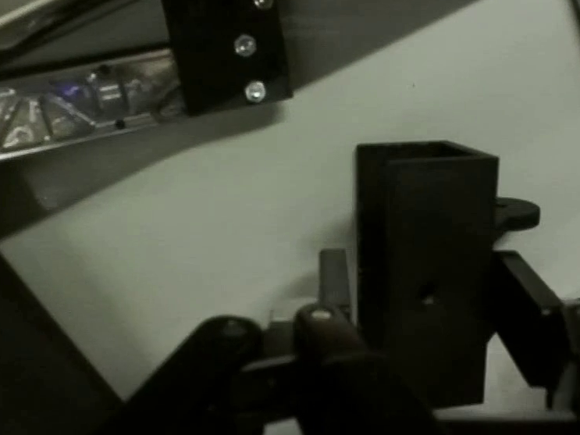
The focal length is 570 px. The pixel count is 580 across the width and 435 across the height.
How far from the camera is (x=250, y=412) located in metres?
0.117

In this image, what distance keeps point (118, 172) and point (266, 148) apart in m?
0.045

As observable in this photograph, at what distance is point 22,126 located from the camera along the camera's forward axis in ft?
0.509

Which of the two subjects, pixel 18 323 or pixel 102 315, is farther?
pixel 102 315

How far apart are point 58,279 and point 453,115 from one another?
13.5cm

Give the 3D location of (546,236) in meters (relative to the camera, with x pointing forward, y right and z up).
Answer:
(0.200, 0.091, -0.007)

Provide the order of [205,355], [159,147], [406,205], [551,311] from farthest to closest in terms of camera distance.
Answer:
[159,147] → [406,205] → [551,311] → [205,355]

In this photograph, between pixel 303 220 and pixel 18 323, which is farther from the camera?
pixel 303 220

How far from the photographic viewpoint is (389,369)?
0.325ft

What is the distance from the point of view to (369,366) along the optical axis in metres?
0.100

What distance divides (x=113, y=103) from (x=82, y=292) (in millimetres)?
62

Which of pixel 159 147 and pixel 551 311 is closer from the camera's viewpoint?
pixel 551 311

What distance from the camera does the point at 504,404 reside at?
21.5cm

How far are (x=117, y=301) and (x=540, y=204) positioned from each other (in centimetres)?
14.6

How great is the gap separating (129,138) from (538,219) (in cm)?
13.0

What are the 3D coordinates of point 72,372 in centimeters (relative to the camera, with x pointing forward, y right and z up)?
(16.6, -6.1, -4.4)

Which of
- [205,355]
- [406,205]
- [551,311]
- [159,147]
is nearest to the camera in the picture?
[205,355]

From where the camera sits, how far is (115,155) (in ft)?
0.565

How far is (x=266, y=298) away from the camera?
0.192m

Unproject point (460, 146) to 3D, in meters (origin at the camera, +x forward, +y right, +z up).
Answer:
(0.175, 0.053, 0.022)

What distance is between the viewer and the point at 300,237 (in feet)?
0.615

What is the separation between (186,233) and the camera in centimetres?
18.2

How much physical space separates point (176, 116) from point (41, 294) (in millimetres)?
71
